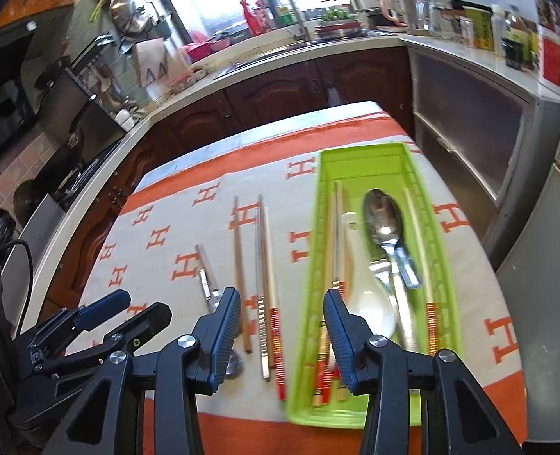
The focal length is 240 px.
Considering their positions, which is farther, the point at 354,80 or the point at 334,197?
the point at 354,80

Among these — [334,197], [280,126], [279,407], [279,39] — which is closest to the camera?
[279,407]

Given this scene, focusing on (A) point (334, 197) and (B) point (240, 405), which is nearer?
(B) point (240, 405)

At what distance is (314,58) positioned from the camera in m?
0.71

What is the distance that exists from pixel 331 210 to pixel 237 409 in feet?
0.78

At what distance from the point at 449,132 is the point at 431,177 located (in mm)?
528

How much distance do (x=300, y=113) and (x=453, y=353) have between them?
3.179ft

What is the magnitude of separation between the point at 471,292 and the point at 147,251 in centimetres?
45.9

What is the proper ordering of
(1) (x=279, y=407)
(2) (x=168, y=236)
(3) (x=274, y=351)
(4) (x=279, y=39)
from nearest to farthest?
(1) (x=279, y=407) → (3) (x=274, y=351) → (2) (x=168, y=236) → (4) (x=279, y=39)

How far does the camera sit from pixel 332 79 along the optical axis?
0.78 m

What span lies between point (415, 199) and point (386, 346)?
0.21 meters

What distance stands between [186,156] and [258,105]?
433 millimetres

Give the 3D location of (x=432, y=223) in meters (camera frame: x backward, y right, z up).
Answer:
(-0.182, 0.135, 0.005)

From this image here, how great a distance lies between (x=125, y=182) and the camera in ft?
2.30

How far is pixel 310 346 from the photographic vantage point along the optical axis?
0.17m

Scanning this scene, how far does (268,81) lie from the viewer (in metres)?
0.79

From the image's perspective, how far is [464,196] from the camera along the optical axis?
62.2cm

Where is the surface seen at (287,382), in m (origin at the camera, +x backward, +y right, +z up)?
(-0.176, 0.006, -0.134)

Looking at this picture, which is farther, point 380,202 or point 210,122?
point 210,122

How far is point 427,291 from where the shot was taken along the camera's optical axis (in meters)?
0.18

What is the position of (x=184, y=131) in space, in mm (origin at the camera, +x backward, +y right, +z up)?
(-923, -414, 418)

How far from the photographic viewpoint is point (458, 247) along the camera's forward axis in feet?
0.66

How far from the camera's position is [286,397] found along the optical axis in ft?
0.55
